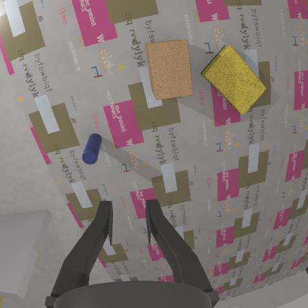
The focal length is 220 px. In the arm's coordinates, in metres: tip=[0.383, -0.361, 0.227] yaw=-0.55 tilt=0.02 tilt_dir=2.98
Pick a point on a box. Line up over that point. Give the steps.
Box: at (169, 69)
Where the gripper would land: (129, 105)
Error right in the image: about 0.060 m
Error up in the image: about 0.076 m
Image right, in the arm's axes = (cos(yaw), sin(yaw)) = (cos(-0.55), sin(-0.55)) = (0.853, -0.523)
Image up, in the arm's axes = (-sin(yaw), cos(yaw)) = (0.523, 0.853)
Move = error right * image right + error up * image up = 0.060 * (0.853, -0.523) + 0.076 * (0.523, 0.853) = (0.091, 0.033) m
Goal = tip + move = (0.383, -0.361) + (0.091, 0.033) = (0.474, -0.328) m
Length of the move = sqrt(0.091^2 + 0.033^2) = 0.097 m
Lined up before the move (within 0.02 m)? 0.097 >= 0.02, so no
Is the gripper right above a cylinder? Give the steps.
Cylinder: at (92, 149)
Where the gripper would land: (129, 105)
Error right in the image: about -0.062 m
Error up in the image: about -0.052 m
Image right, in the arm's axes = (cos(yaw), sin(yaw)) = (cos(-0.55), sin(-0.55)) = (0.853, -0.523)
Image up, in the arm's axes = (-sin(yaw), cos(yaw)) = (0.523, 0.853)
Move = error right * image right + error up * image up = -0.062 * (0.853, -0.523) + (-0.052) * (0.523, 0.853) = (-0.080, -0.012) m
Goal = tip + move = (0.383, -0.361) + (-0.080, -0.012) = (0.303, -0.373) m
Length of the move = sqrt((-0.080)^2 + (-0.012)^2) = 0.081 m
Lined up (within 0.02 m)? 0.081 >= 0.02, so no
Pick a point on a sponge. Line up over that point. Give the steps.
Sponge: at (233, 79)
Where the gripper would land: (129, 105)
Error right in the image: about 0.184 m
Error up in the image: about 0.059 m
Image right, in the arm's axes = (cos(yaw), sin(yaw)) = (cos(-0.55), sin(-0.55)) = (0.853, -0.523)
Image up, in the arm's axes = (-sin(yaw), cos(yaw)) = (0.523, 0.853)
Move = error right * image right + error up * image up = 0.184 * (0.853, -0.523) + 0.059 * (0.523, 0.853) = (0.188, -0.046) m
Goal = tip + move = (0.383, -0.361) + (0.188, -0.046) = (0.571, -0.407) m
Length of the move = sqrt(0.188^2 + (-0.046)^2) = 0.194 m
Lined up before the move (within 0.02 m)? 0.194 >= 0.02, so no
